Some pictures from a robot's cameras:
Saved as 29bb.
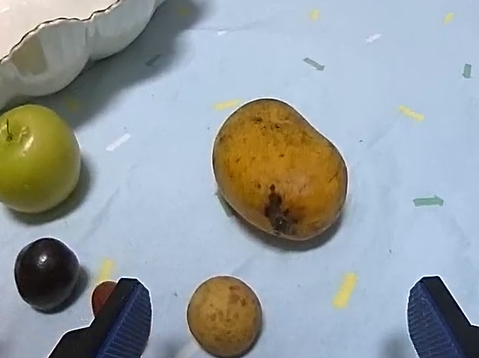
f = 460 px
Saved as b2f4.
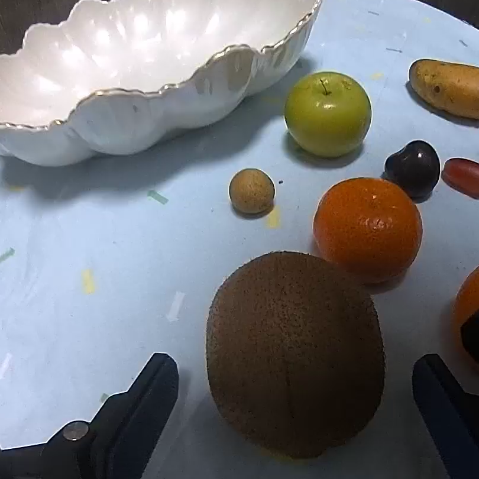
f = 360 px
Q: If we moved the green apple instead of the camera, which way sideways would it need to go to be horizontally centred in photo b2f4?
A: Left.
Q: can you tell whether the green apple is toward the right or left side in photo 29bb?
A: Left.
